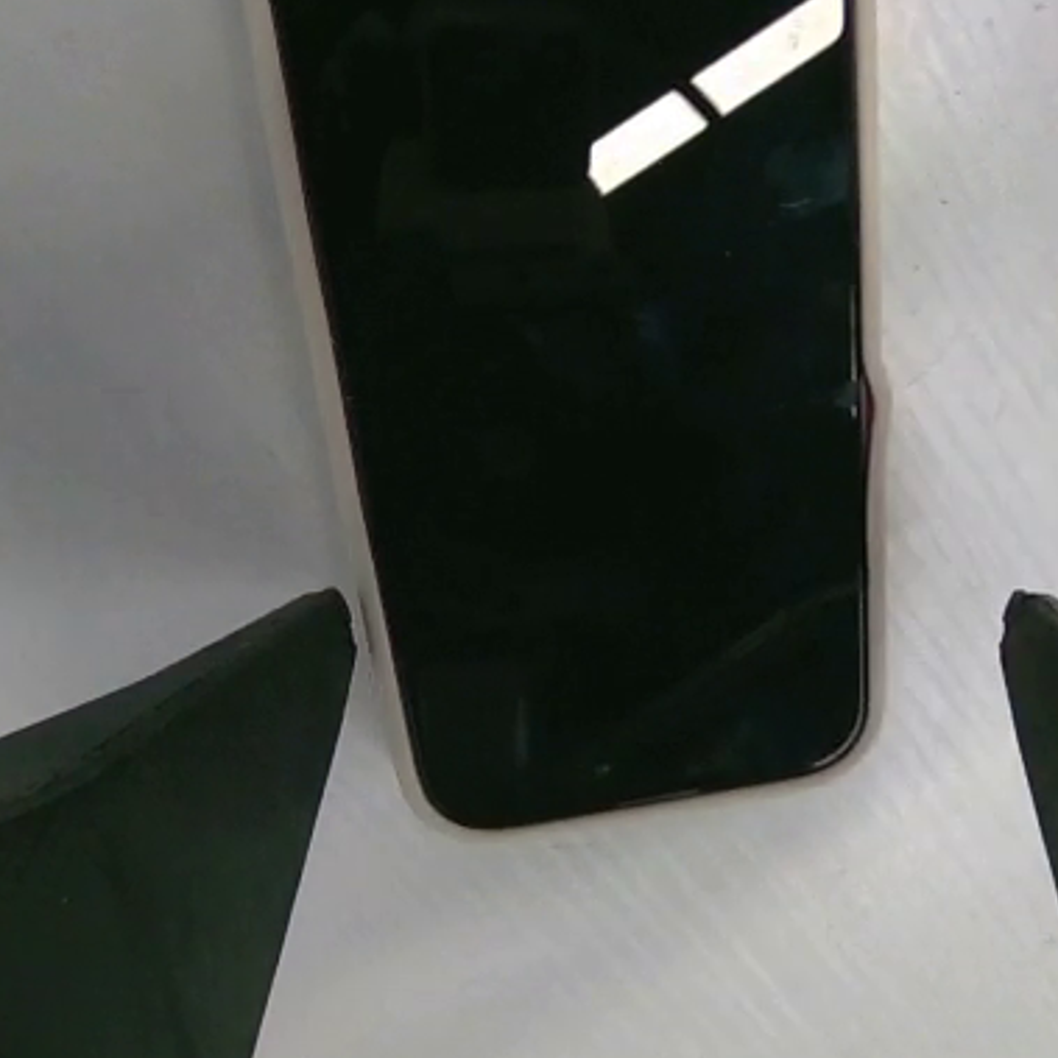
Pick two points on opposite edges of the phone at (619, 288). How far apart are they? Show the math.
True size ≈ 7.3 cm
Edges: (312, 321), (862, 263)
Apparent size = √((862 - 312)² + (321 - 263)²) = 553 px
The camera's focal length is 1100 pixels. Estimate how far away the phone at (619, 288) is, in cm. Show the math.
Depth = focal length × true size / apparent size = 1100 × 7.3 / 553 = 14.5 cm
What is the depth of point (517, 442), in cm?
14.8
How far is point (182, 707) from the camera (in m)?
0.102
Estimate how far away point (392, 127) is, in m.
0.132
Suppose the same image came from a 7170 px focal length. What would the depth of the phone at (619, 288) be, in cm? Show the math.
Depth = focal length × true size / apparent size = 7170 × 7.3 / 553 = 94.6 cm
